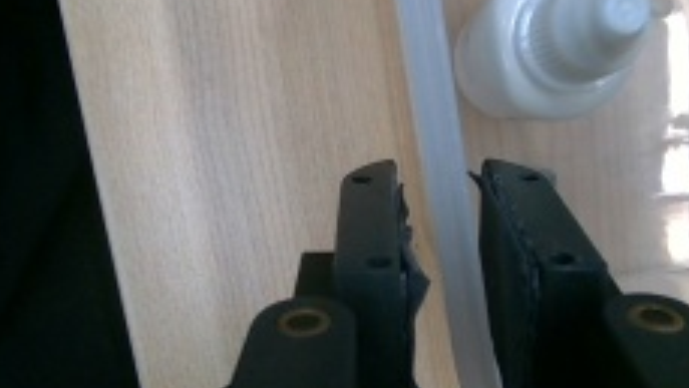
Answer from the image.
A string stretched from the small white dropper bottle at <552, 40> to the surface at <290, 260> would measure 10.3 cm.
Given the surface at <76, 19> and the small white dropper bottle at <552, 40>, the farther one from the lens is the surface at <76, 19>.
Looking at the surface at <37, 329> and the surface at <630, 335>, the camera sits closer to the surface at <630, 335>.
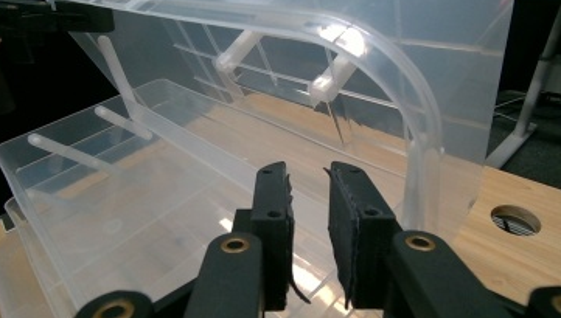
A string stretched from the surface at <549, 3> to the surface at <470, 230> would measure 80.2 cm.
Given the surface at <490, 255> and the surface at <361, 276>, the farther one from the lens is the surface at <490, 255>.
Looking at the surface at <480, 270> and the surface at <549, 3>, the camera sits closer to the surface at <480, 270>.
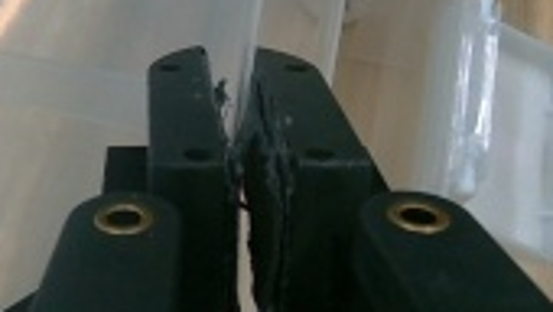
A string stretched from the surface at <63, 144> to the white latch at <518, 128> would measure 14.1 cm.
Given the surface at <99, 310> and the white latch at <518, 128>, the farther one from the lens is the white latch at <518, 128>.
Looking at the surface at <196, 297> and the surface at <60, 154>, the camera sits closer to the surface at <196, 297>.
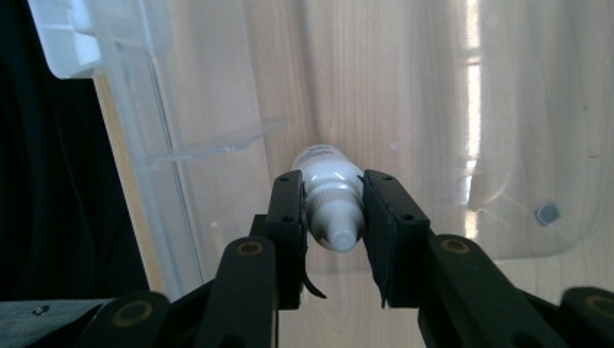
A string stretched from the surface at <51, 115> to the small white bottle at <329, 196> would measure 18.8 cm.
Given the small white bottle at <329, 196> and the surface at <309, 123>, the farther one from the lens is the surface at <309, 123>.
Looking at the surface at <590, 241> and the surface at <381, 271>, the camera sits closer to the surface at <381, 271>.
